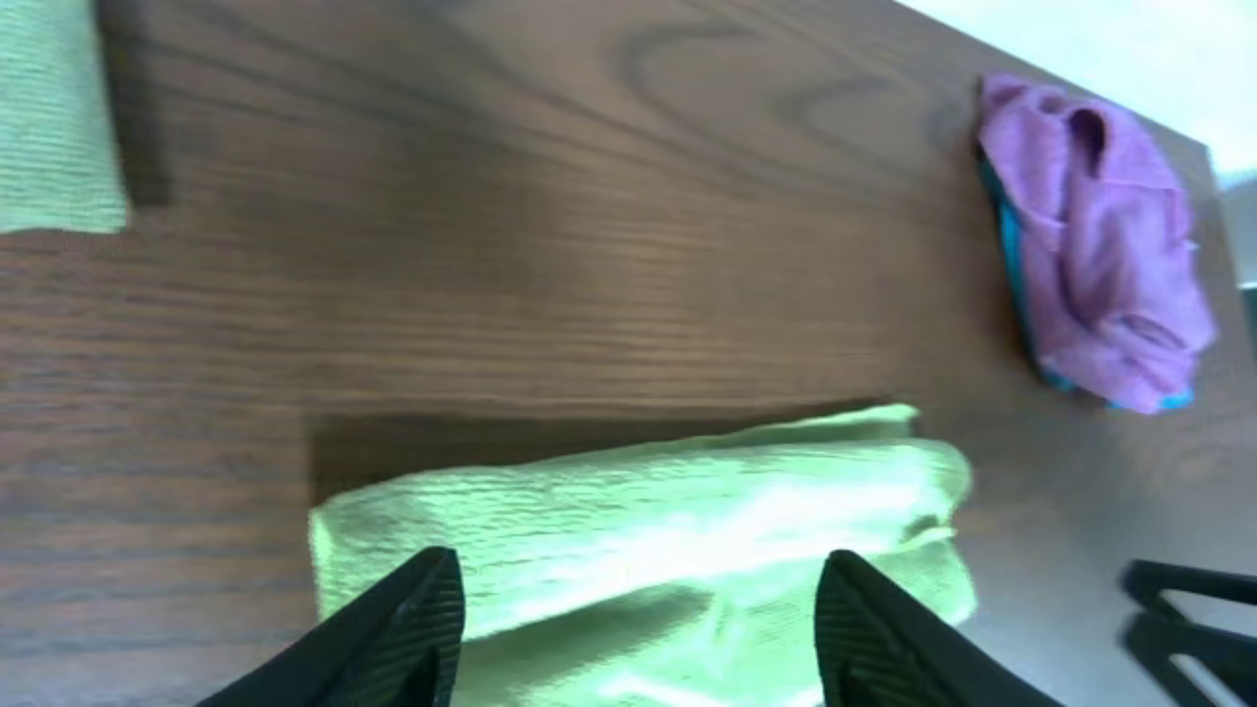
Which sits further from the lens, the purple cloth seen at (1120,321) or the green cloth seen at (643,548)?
purple cloth
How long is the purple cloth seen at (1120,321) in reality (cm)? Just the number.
23.9
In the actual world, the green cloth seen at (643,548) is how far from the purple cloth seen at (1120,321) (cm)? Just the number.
38.5
